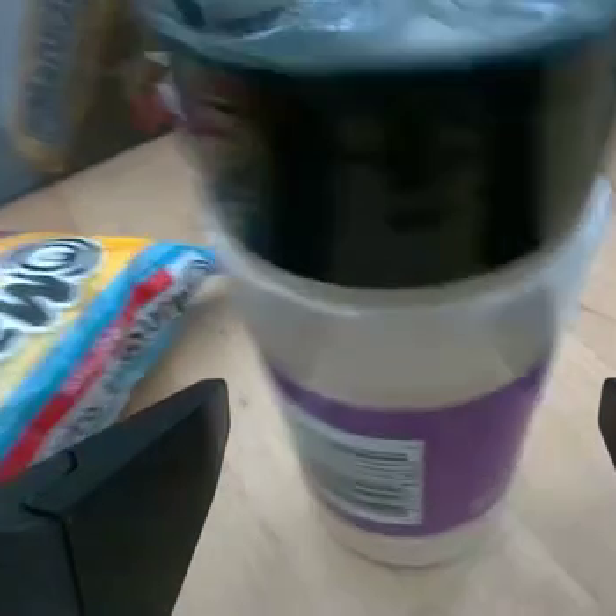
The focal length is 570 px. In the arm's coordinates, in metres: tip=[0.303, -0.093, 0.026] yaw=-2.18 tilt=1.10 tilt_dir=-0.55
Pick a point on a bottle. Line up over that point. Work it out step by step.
Bottle: pixel (407, 467)
Going straight down, the gripper lands at: (420, 471)
Offset right in the image ≈ -0.002 m
Offset up in the image ≈ -0.023 m
Image right, in the arm's axes = (cos(yaw), sin(yaw)) = (cos(-2.18), sin(-2.18)) = (-0.572, -0.820)
Image up, in the arm's axes = (-sin(yaw), cos(yaw)) = (0.820, -0.572)
Move = offset right * image right + offset up * image up = -0.002 * (-0.572, -0.820) + (-0.023) * (0.820, -0.572) = (-0.018, 0.015) m
New position = tip + move = (0.303, -0.093) + (-0.018, 0.015) = (0.285, -0.078) m
Length of the move = sqrt((-0.018)^2 + 0.015^2) = 0.023 m
Lined up before moving (within 0.02 m)? 0.023 >= 0.02, so no
